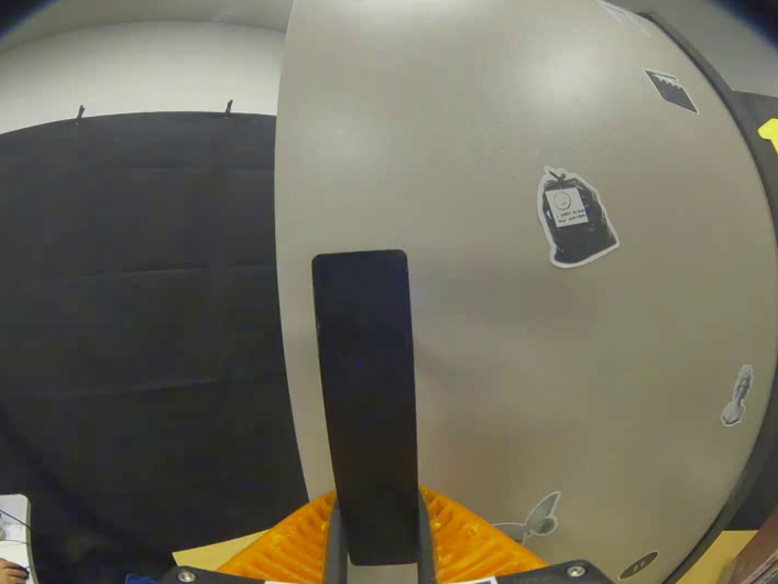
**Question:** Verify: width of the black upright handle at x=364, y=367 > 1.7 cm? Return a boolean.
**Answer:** true

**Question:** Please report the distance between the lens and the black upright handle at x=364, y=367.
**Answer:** 116 mm

